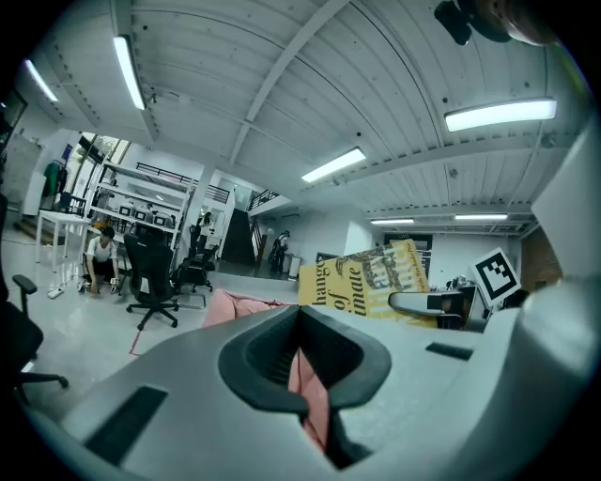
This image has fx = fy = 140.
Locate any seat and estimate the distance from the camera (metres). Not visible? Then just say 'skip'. 239,308, 0.6 m
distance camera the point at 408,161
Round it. It's about 1.7 m away.
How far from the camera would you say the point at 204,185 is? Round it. 2.5 m from the camera.
